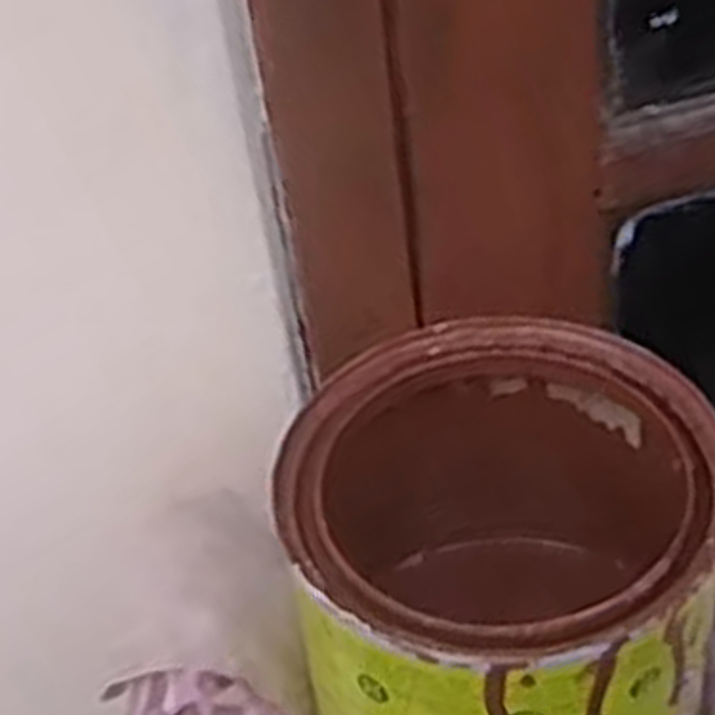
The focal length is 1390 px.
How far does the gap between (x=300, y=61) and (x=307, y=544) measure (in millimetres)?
156

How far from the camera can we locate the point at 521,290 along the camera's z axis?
469mm

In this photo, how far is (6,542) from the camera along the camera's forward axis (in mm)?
1298

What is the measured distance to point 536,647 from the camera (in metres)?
0.28

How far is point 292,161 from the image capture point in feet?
1.38

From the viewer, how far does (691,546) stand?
299 mm

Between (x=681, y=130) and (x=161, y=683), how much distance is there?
23.7cm

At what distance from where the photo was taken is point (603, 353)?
344 millimetres

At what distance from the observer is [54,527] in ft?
4.31

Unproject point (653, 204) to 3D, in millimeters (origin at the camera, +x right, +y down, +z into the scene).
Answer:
(98, -50, 463)

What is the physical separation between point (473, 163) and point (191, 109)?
91mm

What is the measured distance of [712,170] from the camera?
0.46 m

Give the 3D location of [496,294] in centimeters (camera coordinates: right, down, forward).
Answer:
(4.7, -2.1, 46.7)

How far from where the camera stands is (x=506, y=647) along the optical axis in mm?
284

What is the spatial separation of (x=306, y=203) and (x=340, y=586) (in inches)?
6.45

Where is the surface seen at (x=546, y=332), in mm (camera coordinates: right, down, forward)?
(48, -6, 352)
